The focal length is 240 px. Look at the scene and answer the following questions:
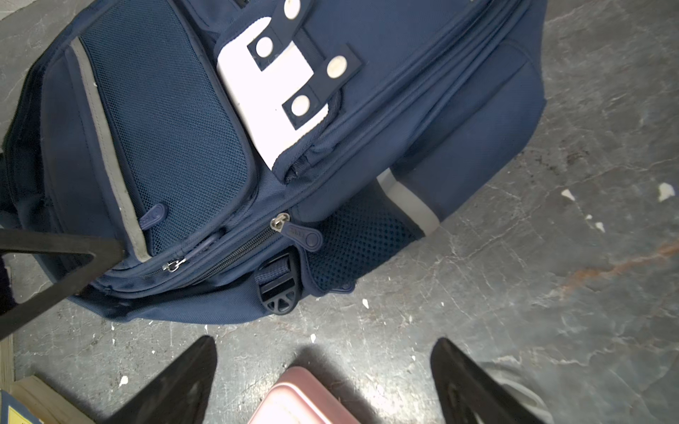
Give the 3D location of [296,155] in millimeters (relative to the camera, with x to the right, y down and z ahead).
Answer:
(-19, -35, 157)

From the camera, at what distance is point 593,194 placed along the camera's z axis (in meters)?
0.154

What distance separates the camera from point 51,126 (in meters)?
0.229

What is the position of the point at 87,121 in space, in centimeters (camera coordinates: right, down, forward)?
(-21.5, -7.7, 21.3)

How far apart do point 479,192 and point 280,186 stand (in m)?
0.143

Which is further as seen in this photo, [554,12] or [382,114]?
[554,12]

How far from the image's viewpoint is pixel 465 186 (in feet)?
0.418

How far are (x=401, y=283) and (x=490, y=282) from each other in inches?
2.33

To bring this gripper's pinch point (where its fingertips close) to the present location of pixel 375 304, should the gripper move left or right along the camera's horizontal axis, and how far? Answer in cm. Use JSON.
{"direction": "right", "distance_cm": 3.9}

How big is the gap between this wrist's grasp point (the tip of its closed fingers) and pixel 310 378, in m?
0.108

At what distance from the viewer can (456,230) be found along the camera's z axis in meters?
0.173

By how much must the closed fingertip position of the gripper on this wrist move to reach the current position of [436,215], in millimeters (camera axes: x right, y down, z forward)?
(60, -49, 33)

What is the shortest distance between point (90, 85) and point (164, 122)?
0.109m

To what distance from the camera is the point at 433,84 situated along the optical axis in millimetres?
140

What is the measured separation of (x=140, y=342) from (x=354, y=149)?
274mm

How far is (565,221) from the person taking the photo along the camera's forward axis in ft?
0.511

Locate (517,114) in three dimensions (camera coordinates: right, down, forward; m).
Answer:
(0.101, -0.048, 0.125)

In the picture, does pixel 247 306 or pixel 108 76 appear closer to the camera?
pixel 247 306

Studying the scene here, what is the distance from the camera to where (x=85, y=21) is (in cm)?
24.2

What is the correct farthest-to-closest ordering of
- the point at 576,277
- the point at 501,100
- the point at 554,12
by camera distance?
the point at 554,12, the point at 576,277, the point at 501,100

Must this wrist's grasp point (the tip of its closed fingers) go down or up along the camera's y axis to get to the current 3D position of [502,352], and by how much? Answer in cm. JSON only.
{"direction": "down", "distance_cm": 3.6}

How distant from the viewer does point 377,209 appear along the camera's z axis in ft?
0.471

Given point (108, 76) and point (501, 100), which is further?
point (108, 76)

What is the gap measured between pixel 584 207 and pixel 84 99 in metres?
0.406

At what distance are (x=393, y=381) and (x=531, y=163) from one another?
175mm

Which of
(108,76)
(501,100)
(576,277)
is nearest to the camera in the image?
(501,100)

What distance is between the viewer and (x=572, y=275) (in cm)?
15.1
